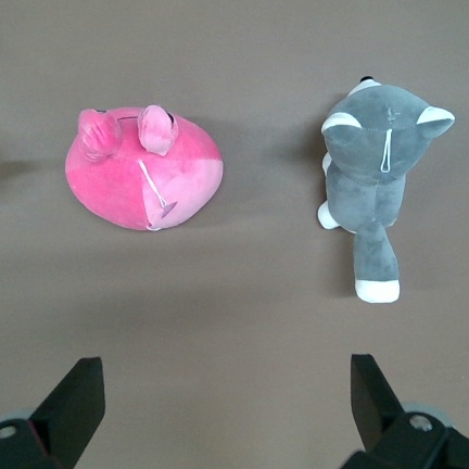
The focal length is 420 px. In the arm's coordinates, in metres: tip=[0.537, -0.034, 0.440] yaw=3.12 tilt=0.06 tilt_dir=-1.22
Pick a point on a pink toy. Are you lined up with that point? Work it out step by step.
Pink toy: at (142, 167)
Where the gripper would land: (252, 232)
Gap right in the image ≈ -0.114 m
Gap up in the image ≈ 0.089 m
Image right, in the arm's axes = (cos(yaw), sin(yaw)) = (cos(3.12), sin(3.12)) = (-1.000, 0.022)
Image up, in the arm's axes = (-sin(yaw), cos(yaw)) = (-0.022, -1.000)
Move = gap right * image right + gap up * image up = -0.114 * (-1.000, 0.022) + 0.089 * (-0.022, -1.000) = (0.112, -0.092) m
Goal = tip + move = (0.537, -0.034) + (0.112, -0.092) = (0.649, -0.126) m
Length of the move = sqrt(0.112^2 + (-0.092)^2) = 0.145 m
Lined up (within 0.02 m)? 0.145 >= 0.02, so no
